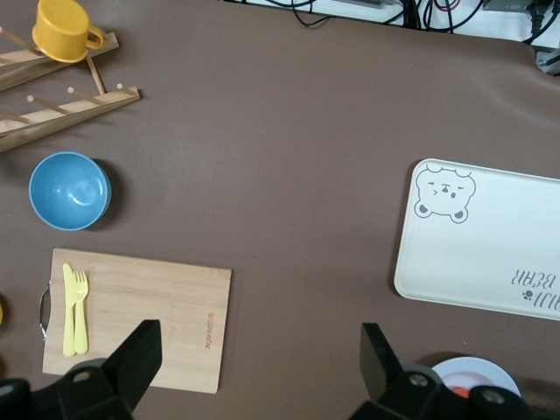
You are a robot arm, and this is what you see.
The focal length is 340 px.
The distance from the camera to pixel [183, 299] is 628 mm.
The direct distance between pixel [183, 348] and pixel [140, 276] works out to 158 mm.
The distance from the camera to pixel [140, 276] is 624 mm.
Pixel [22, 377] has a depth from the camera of 640 mm.
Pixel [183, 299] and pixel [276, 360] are 211 mm apart.
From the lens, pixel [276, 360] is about 648 mm away.
